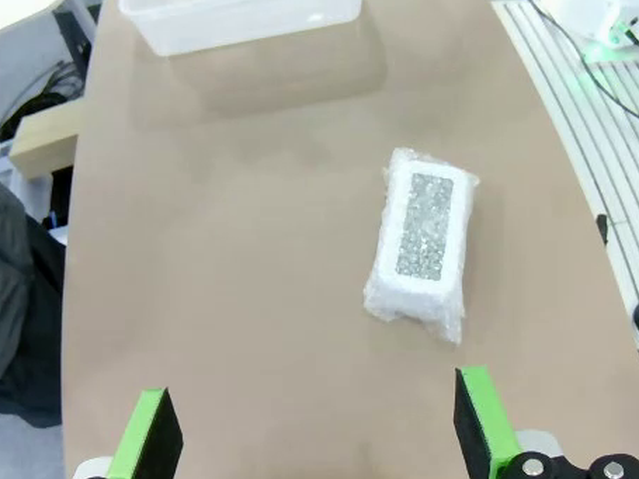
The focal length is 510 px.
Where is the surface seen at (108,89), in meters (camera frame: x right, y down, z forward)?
(-0.294, -0.212, 0.654)

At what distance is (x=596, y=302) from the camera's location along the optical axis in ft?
1.546

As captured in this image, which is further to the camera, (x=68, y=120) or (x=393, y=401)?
(x=68, y=120)

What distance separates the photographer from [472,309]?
48.2 cm

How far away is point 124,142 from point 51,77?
172.8cm

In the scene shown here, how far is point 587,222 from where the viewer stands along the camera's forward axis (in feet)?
1.674

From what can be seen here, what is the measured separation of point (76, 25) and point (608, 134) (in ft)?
5.249

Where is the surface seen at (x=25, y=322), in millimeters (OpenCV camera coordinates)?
(-403, 113, 616)

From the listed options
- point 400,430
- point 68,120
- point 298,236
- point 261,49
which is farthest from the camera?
point 68,120

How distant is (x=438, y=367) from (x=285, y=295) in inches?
6.50

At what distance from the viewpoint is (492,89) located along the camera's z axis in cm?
59.6

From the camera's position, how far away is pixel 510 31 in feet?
2.705

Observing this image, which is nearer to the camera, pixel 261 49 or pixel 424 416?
pixel 424 416

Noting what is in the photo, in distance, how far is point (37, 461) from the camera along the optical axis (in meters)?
1.285

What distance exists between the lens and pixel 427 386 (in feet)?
1.491

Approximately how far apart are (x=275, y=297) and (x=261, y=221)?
0.287ft

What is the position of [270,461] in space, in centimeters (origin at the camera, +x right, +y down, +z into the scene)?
(-4.4, 20.3, 43.6)

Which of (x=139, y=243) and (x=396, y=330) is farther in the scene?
(x=139, y=243)

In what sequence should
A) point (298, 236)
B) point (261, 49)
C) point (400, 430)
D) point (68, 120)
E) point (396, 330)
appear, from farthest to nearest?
point (68, 120)
point (261, 49)
point (298, 236)
point (396, 330)
point (400, 430)

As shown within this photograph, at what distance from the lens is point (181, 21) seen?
23.39 inches

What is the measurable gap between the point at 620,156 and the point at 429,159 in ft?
1.345

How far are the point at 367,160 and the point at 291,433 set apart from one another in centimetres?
30.1

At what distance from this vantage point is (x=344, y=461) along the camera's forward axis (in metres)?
0.431
